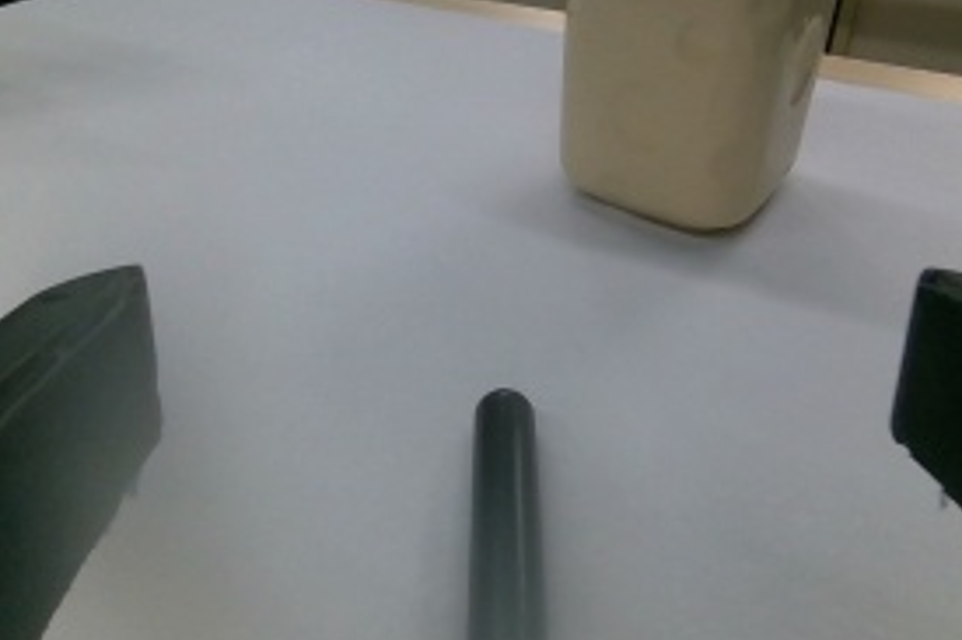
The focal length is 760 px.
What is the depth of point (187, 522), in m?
0.193
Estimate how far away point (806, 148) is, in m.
0.351
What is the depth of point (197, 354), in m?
0.246
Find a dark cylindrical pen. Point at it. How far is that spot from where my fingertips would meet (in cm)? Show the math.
Where the fingertips would meet: pixel (513, 283), depth ≈ 11.2 cm
Dark cylindrical pen: pixel (508, 522), depth ≈ 17.4 cm
Forward = object depth − fingertip depth = 17.4 − 11.2 = 6.2 cm
Right of the fingertips ≈ 0.4 cm
Down from the fingertips ≈ 5.9 cm
Distance = √(forward² + right² + down²) = √(6.2² + 0.4² + 5.9²) = 8.6 cm
